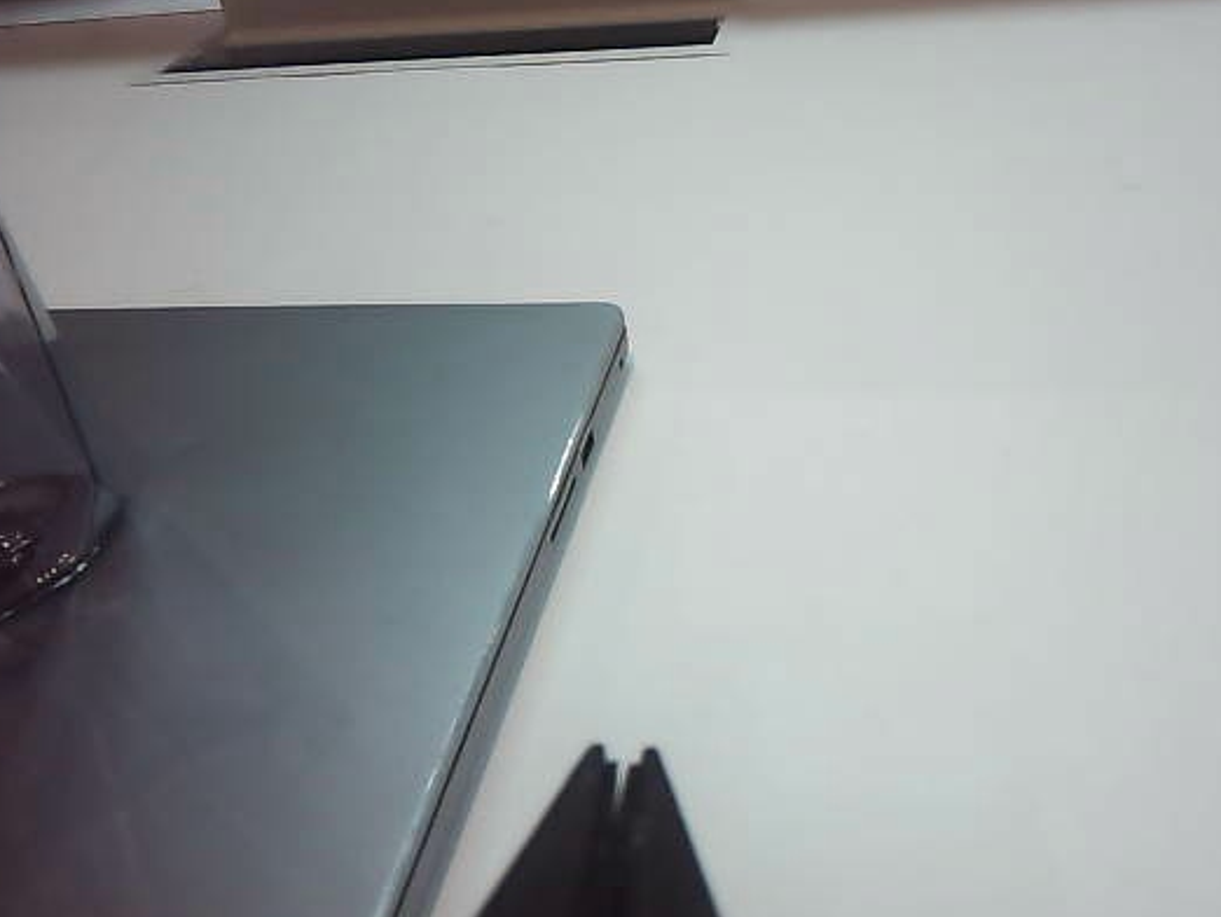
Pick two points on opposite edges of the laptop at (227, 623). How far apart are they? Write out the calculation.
Physical span: about 13.3 cm
Endpoints: (3, 623), (532, 623)
Apparent span = 532 - 3 = 529 px
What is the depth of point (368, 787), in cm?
22.0
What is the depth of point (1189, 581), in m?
0.267
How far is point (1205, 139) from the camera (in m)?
0.463
